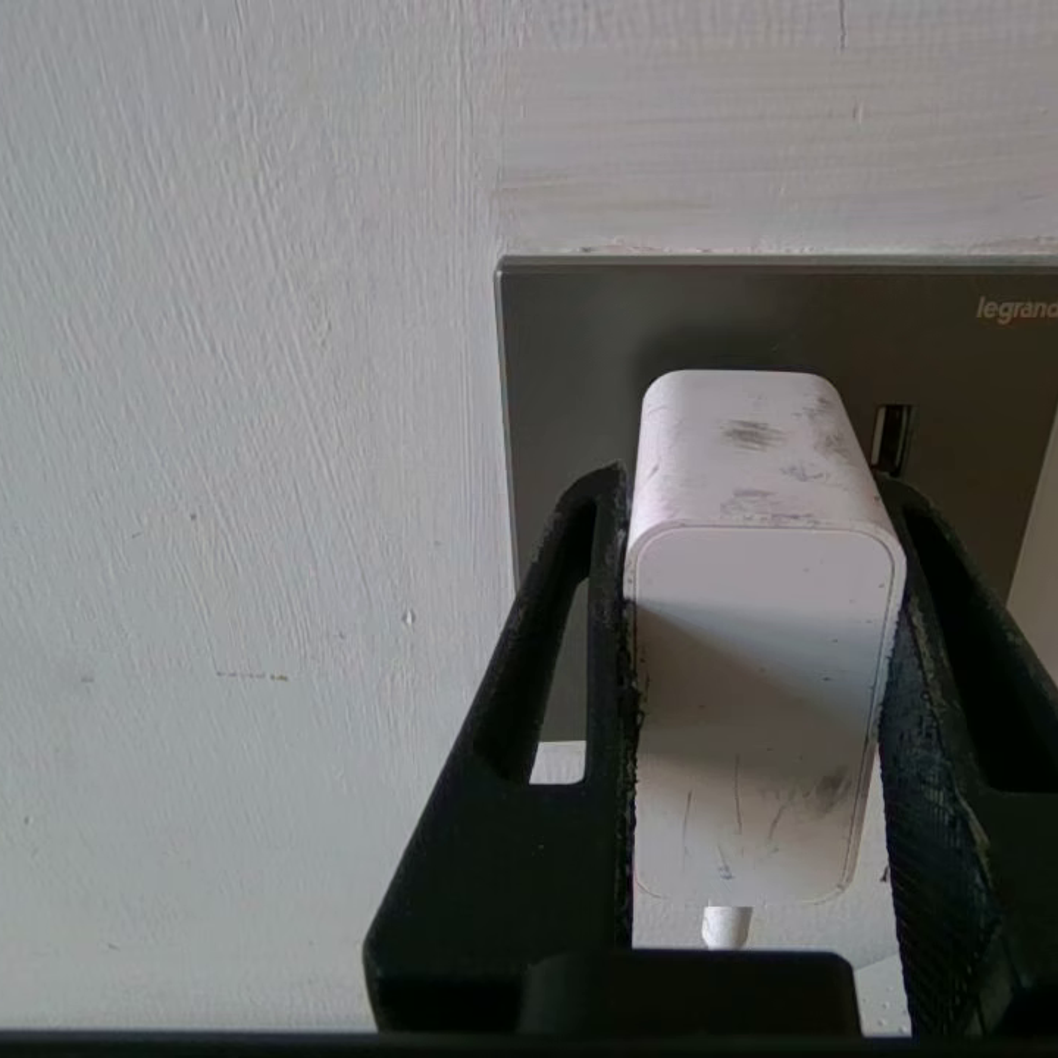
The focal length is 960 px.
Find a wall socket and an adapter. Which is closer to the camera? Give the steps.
Wall socket: at (985, 382), depth ~ 14.6 cm
Adapter: at (763, 645), depth ~ 10.4 cm
Depths: 10.4 < 14.6
Answer: adapter
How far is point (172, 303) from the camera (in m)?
0.140
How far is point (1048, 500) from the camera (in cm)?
16.5
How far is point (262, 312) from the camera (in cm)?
14.2
